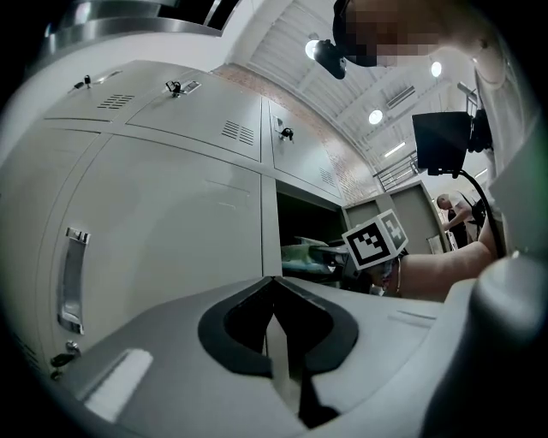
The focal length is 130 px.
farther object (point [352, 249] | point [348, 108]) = Point [348, 108].
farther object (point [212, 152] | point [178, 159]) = Point [212, 152].
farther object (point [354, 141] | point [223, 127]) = Point [354, 141].
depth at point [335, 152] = 2064 mm.
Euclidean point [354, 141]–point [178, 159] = 5382 mm.
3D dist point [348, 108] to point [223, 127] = 4791 mm.
